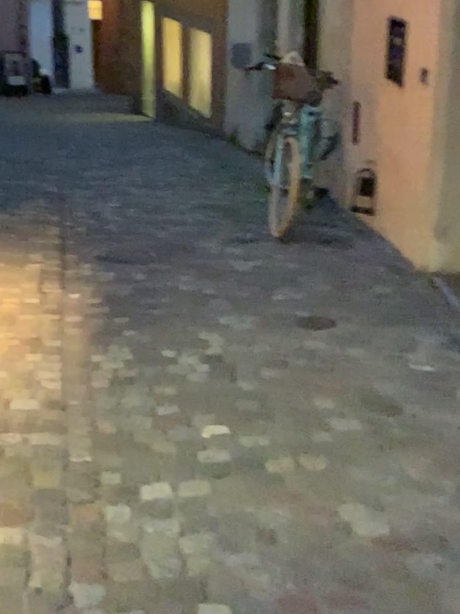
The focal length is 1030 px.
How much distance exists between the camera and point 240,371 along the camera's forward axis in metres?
4.01

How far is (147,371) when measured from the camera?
4008mm

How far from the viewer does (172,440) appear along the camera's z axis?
3.38 meters

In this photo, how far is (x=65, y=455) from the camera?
3257 millimetres

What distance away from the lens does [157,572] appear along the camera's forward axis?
8.54ft

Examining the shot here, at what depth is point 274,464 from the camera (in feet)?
10.5

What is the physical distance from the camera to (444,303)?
15.9ft

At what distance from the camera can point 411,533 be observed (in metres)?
2.76

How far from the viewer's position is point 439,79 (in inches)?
191
